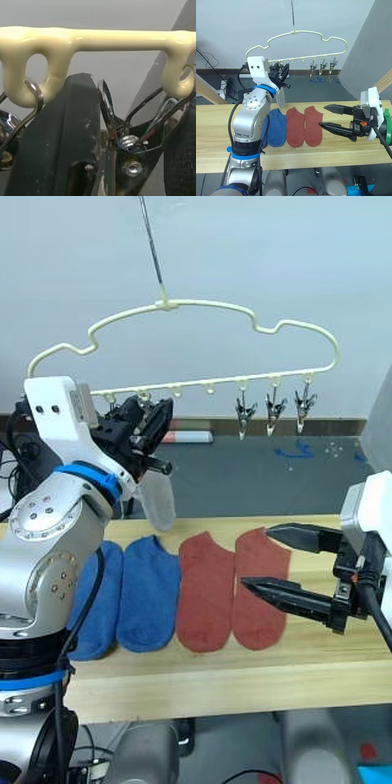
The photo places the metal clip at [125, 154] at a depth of 9.0 centimeters.
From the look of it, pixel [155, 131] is 8.9 centimeters from the camera.
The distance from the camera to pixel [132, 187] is 9.0 centimeters.
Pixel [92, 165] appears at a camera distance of 6.6 centimeters.
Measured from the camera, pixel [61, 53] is 8.3 centimeters away.
